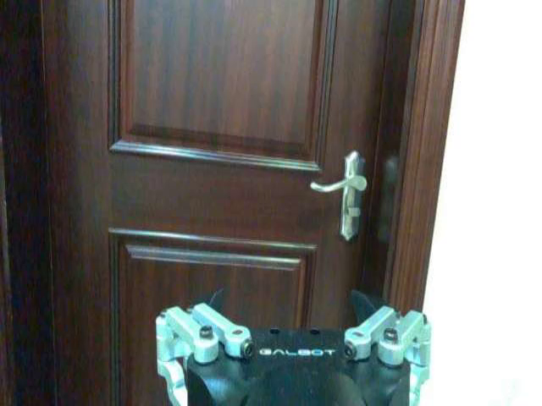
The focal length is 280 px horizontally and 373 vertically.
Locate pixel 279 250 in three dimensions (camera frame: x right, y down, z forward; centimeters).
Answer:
(1.2, 7.3, 61.5)

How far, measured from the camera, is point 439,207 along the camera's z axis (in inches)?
21.18

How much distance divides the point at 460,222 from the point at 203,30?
22.83 inches

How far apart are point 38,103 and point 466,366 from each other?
94.1 centimetres

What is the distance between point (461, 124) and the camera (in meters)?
0.519

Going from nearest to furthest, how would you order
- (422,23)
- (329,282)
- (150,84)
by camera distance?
(422,23), (150,84), (329,282)

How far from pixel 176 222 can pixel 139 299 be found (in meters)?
0.156

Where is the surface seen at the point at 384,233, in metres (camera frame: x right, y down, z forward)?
(0.217, 0.040, 0.543)

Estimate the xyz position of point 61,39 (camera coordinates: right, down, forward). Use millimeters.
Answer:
(-404, -239, 521)

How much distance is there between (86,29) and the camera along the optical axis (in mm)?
522

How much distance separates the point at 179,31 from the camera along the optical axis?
536 millimetres

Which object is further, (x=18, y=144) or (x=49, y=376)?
(x=49, y=376)

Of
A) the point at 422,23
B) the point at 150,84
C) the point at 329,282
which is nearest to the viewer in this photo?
the point at 422,23

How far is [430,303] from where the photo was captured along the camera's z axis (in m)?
0.559

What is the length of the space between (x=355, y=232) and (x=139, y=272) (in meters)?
0.476

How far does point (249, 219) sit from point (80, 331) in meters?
0.418

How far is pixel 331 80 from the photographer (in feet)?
1.886

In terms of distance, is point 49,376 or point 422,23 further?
point 49,376

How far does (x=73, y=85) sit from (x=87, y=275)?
0.961ft

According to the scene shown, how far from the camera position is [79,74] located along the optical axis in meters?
0.533

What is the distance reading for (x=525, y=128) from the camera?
0.523 m

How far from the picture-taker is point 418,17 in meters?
0.477
